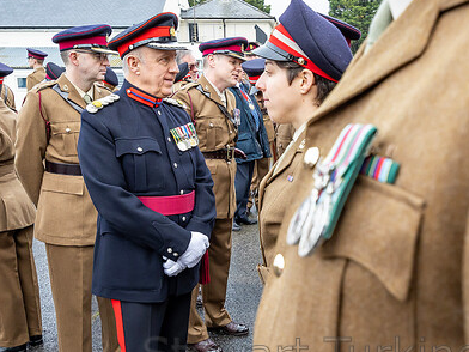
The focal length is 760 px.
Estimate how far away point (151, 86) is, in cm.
294.7
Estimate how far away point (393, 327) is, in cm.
104.3
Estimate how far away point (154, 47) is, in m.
2.929
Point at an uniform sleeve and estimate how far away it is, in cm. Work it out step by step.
Pixel: (121, 198)
Edge pixels: (80, 114), (174, 255)
Size in pixels = √((174 - 80)² + (255 - 114)²) = 169 px
Physical size ≈ 60.7 cm
Depth = focal length × physical size / size in pixels = 760 × 60.7 / 169 = 273.0 cm
